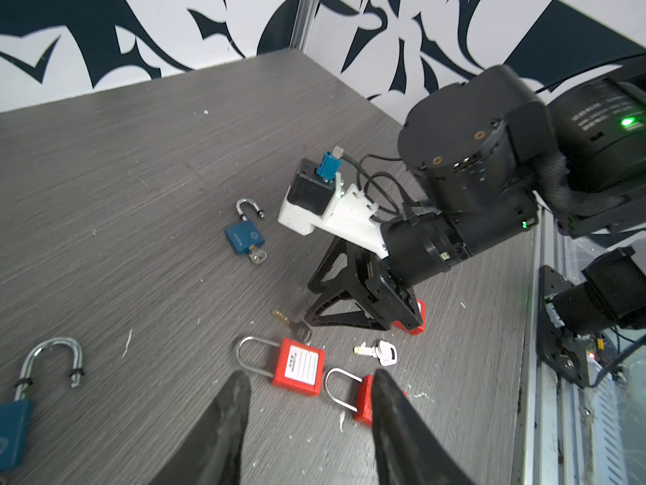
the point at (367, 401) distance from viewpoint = 28 centimeters
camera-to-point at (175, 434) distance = 23 centimeters
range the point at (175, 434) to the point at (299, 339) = 13 centimeters
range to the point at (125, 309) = 26 centimeters
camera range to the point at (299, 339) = 31 centimeters
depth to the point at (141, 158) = 36 centimeters
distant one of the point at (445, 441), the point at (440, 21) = the point at (440, 21)
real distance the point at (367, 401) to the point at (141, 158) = 40 centimeters
